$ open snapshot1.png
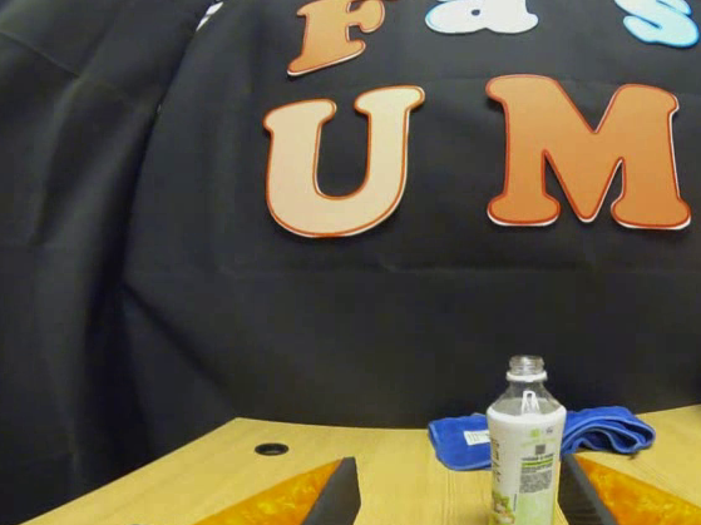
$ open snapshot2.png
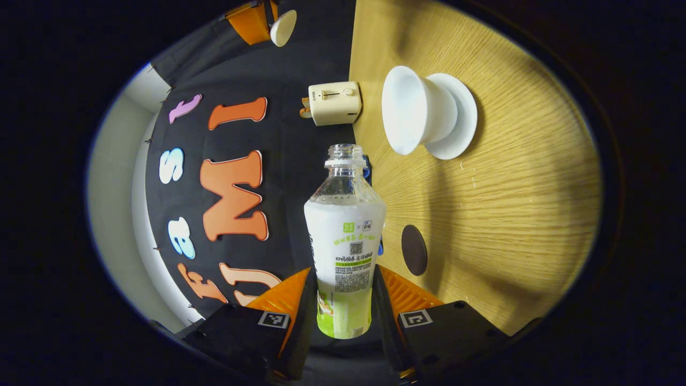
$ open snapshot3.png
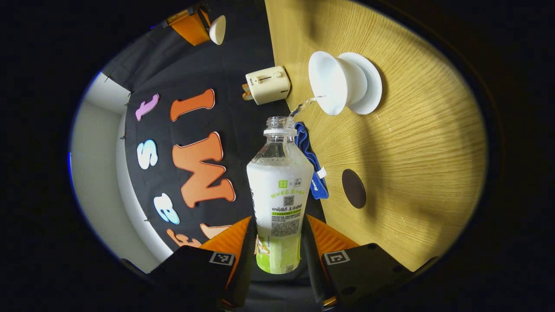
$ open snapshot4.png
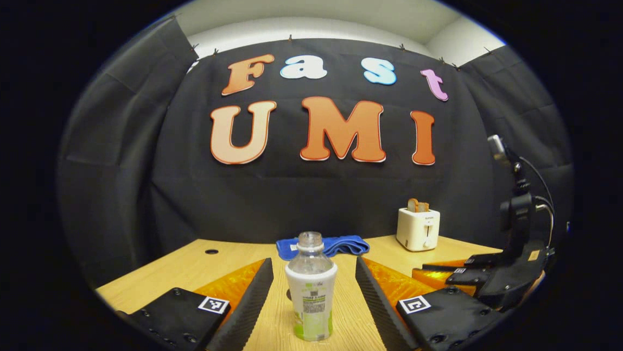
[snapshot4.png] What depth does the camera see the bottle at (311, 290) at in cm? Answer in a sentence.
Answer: I'd estimate 15.5cm.
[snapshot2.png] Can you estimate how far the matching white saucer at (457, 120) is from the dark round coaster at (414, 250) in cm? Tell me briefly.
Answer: Around 23.0cm, point to point.
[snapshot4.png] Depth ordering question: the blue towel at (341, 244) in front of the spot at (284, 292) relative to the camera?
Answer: No.
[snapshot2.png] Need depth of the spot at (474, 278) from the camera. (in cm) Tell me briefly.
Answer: Close to 11.2cm.
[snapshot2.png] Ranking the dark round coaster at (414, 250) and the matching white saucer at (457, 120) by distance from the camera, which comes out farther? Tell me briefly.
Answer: The dark round coaster.
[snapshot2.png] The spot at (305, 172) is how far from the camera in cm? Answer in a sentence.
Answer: It's roughly 59.4cm from the lens.
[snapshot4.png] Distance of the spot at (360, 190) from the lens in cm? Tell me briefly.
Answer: About 68.8cm.
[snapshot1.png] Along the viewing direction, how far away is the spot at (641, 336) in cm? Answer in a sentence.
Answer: I'd estimate 52.5cm.
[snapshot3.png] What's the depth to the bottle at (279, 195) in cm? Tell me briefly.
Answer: Maybe 9.6cm.
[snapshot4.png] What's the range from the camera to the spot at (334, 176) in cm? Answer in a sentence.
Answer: Its depth is about 67.1cm.
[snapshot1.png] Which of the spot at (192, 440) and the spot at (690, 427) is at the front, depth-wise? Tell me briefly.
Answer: The spot at (690, 427).
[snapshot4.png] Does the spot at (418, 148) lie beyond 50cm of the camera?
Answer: Yes.
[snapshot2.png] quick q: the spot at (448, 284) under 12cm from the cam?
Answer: No.
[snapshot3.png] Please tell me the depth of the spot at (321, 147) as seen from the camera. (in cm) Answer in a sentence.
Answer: The camera is 40.4cm from the spot at (321, 147).
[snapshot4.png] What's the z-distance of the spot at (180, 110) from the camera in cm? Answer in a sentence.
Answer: The camera is 68.7cm from the spot at (180, 110).
